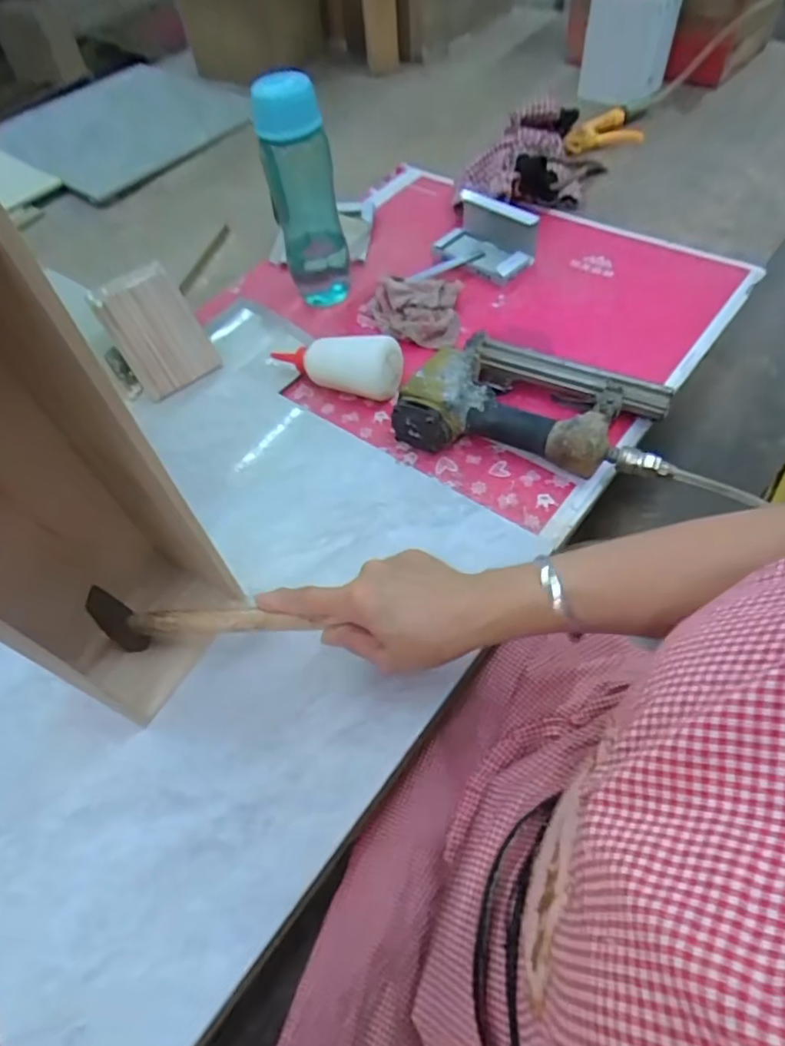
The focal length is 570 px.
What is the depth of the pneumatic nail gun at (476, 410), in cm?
56.7
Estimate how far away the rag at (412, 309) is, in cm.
70.4
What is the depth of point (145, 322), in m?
0.610
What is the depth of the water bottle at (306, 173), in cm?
66.9
